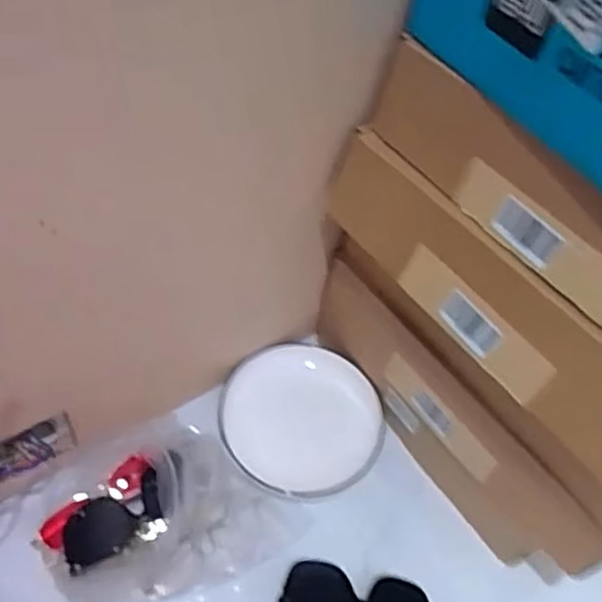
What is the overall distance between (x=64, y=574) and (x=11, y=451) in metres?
0.123

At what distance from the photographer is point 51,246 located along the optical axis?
448 mm

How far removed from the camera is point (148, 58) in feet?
1.210

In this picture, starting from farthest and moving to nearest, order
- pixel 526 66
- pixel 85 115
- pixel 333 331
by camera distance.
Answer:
pixel 333 331 > pixel 526 66 > pixel 85 115

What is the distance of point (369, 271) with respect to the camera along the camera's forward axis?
649mm

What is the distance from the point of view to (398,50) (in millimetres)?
505

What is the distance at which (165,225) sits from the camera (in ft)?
1.681

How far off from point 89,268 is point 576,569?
469 mm

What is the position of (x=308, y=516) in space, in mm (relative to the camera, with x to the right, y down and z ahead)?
(7, 212, 663)

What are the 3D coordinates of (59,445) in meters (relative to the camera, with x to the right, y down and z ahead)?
(-0.239, 0.142, 0.652)

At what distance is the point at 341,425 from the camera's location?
708 millimetres

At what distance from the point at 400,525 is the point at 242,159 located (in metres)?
0.392

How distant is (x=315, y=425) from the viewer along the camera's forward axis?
70.6 centimetres

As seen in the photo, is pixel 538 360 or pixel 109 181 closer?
pixel 109 181

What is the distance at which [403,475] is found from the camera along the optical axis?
69.6cm

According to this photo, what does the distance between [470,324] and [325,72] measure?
0.767 feet

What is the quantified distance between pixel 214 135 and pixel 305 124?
0.271ft

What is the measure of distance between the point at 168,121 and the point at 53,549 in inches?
15.90

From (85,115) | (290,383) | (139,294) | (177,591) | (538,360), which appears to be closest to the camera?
(85,115)

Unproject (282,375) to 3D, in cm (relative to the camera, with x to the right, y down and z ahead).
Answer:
(-2.1, 8.2, 73.6)

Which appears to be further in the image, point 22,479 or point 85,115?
point 22,479

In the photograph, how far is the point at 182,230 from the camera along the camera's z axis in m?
0.537
